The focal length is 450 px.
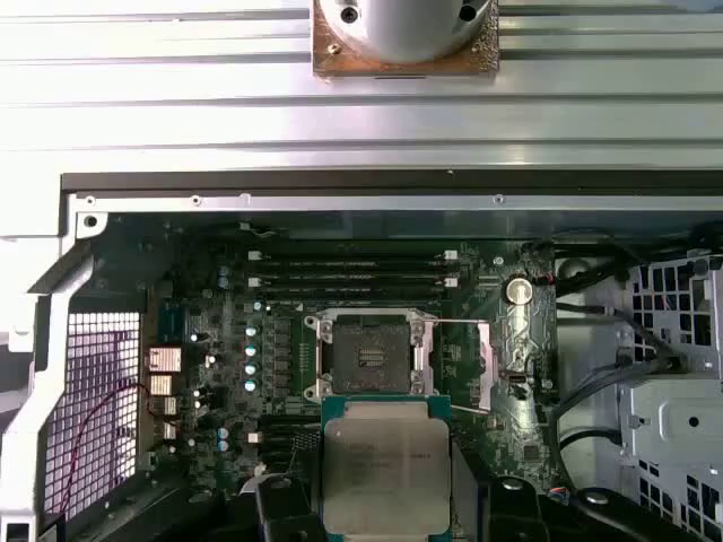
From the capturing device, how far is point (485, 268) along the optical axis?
0.348m

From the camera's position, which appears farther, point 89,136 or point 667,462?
point 89,136

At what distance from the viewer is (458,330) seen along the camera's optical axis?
13.60 inches

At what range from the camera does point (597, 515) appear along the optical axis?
10.3 cm

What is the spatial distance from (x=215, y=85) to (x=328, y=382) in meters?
0.269

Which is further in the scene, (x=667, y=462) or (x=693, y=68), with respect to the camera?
(x=693, y=68)

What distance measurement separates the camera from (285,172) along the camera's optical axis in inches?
8.01

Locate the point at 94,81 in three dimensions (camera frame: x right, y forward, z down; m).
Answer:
(-0.232, 0.388, -0.170)

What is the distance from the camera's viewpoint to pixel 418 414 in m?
0.157

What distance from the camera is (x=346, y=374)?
1.122 feet

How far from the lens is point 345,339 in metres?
0.344

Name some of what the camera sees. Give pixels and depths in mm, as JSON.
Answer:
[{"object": "square cpu", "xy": [384, 463], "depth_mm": 151}, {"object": "green motherboard", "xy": [227, 340], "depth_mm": 349}]

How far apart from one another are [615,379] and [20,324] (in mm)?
334

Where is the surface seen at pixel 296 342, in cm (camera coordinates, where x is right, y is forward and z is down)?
(-4.8, 34.7, 5.2)

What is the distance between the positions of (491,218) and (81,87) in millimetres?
367

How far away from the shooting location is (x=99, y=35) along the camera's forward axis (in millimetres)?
391

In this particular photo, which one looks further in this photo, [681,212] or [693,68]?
[693,68]

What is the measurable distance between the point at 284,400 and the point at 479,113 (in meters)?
0.284
